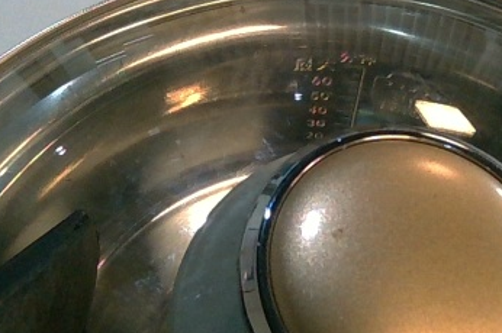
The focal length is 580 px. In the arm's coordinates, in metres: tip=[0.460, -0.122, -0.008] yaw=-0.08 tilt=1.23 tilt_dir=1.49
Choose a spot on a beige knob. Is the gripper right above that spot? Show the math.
Beige knob: at (415, 274)
Spot straight below the gripper: (330, 238)
Gap right in the image ≈ 0.007 m
Gap up in the image ≈ -0.017 m
Image right, in the arm's axes = (cos(yaw), sin(yaw)) = (cos(-0.08), sin(-0.08)) = (0.997, -0.080)
Image up, in the arm's axes = (-sin(yaw), cos(yaw)) = (0.080, 0.997)
Move = gap right × image right + gap up × image up = 0.007 × (0.997, -0.080) + (-0.017) × (0.080, 0.997) = (0.006, -0.018) m
Goal = tip + move = (0.460, -0.122) + (0.006, -0.018) = (0.466, -0.140) m
Length of the move = √(0.006² + (-0.018)²) = 0.019 m
Lined up (within 0.02 m)? 0.019 < 0.02, so yes
